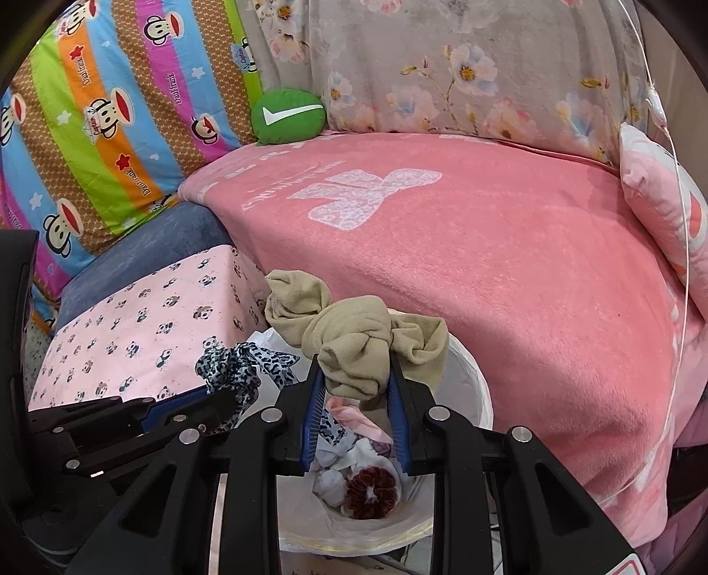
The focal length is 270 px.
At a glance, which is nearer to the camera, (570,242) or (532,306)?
(532,306)

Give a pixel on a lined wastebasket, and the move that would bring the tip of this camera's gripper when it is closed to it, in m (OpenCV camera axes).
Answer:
(474, 398), offset (0.102, 0.052, 0.083)

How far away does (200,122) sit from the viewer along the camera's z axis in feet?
2.743

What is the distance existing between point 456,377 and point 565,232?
0.261 m

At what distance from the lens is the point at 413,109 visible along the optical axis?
0.769 meters

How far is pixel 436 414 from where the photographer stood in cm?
7.5

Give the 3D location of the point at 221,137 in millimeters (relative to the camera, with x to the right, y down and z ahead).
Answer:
(-593, -705, 953)

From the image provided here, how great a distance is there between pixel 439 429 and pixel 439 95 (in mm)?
933

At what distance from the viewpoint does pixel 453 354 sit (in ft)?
0.803

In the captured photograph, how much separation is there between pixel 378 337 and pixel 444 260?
0.216 metres

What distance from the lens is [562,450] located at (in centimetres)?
20.9

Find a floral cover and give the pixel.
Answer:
[465, 67]

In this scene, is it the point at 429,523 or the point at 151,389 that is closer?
the point at 429,523

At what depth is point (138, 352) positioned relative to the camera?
1.033 feet

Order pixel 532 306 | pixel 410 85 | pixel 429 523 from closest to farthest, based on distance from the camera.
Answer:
pixel 429 523
pixel 532 306
pixel 410 85

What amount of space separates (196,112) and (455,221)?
3.704 feet

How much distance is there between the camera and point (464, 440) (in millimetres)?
64

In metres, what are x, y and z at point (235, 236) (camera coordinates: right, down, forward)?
(-0.312, -0.158, 0.653)

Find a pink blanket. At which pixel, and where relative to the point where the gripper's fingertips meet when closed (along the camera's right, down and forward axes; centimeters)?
(465,266), offset (12.0, -7.1, 15.7)

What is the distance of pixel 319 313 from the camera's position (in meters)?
0.126
